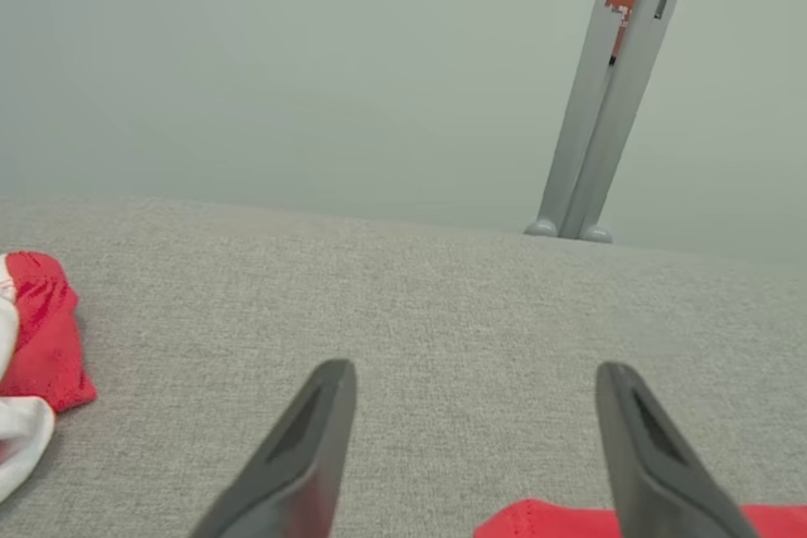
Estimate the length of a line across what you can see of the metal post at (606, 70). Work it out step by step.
Physical size ≈ 7.6 cm
Edge pixels: (578, 62), (647, 82)
Size in pixels = √((647 - 578)² + (82 - 62)²) = 72 px
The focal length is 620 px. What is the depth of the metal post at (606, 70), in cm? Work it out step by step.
Depth = focal length × physical size / size in pixels = 620 × 7.6 / 72 = 65.4 cm
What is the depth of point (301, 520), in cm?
7.9
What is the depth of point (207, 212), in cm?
36.4
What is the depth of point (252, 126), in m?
0.620
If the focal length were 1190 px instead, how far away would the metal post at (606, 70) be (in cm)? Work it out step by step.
Depth = focal length × physical size / size in pixels = 1190 × 7.6 / 72 = 125.6 cm
